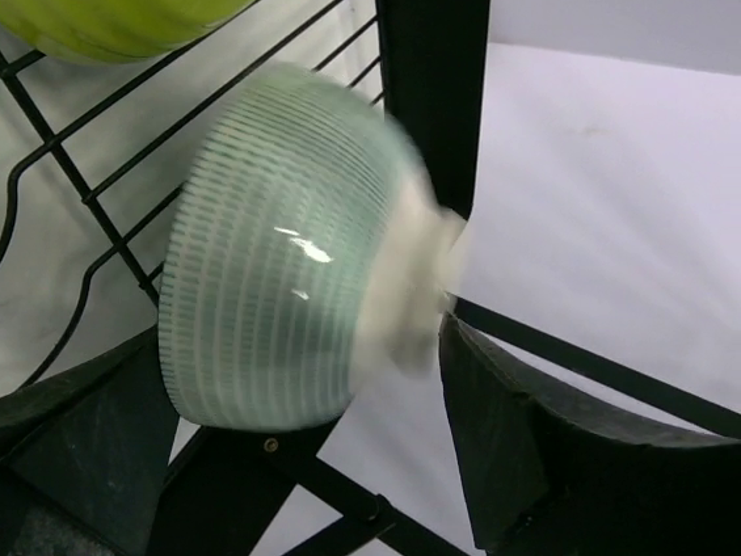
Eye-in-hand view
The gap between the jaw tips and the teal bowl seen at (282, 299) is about 4 centimetres.
